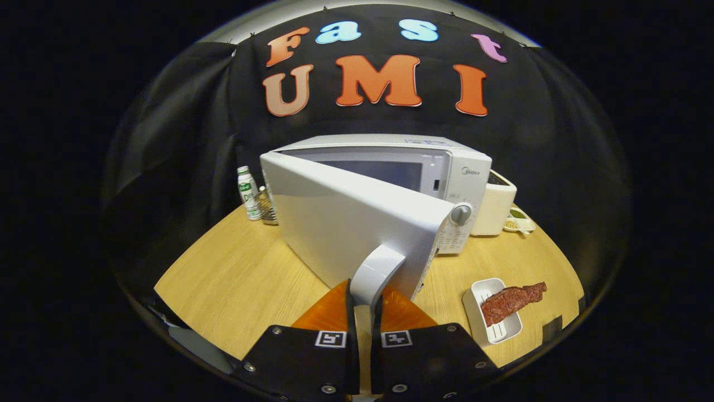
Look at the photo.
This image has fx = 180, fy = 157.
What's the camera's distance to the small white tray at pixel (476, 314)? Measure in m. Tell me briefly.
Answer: 0.191 meters, roughly.
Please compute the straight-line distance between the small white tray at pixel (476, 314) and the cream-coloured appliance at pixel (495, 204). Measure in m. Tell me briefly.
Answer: Looks like 0.300 meters.
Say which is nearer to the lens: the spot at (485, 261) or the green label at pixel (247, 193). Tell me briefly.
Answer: The spot at (485, 261), I think.
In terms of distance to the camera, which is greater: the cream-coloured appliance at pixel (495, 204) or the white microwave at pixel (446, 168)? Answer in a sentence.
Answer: The farther one is the cream-coloured appliance.
